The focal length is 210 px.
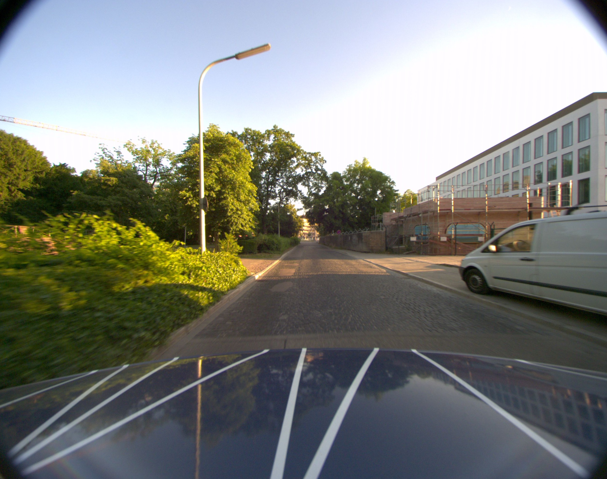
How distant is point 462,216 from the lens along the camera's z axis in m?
17.7

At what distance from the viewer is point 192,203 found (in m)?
17.1

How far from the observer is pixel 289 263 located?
15207mm

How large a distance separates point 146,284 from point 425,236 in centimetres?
1774

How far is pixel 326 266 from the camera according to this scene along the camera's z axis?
41.3 ft

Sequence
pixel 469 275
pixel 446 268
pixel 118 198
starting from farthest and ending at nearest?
pixel 118 198
pixel 446 268
pixel 469 275

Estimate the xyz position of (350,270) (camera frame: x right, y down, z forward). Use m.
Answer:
(2.40, 1.50, 11.17)

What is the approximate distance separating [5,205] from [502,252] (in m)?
41.4

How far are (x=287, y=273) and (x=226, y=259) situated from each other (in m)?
3.26

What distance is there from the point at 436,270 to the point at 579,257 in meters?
7.10

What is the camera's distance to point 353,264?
45.0 ft

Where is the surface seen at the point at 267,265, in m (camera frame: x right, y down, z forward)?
(-2.43, 1.52, 14.01)

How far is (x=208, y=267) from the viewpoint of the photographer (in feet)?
22.0

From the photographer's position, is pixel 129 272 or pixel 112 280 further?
pixel 129 272

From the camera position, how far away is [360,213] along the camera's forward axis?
44.4 meters

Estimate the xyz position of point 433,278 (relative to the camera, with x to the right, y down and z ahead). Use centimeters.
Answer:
(504, 143, 835)

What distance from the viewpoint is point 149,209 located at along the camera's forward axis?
2867cm

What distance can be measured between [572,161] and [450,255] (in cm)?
2711

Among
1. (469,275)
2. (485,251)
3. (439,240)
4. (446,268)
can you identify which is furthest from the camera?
(439,240)

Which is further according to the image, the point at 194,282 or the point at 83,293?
the point at 194,282

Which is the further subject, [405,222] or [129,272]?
[405,222]

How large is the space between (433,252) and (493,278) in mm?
14463

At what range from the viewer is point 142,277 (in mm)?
4602
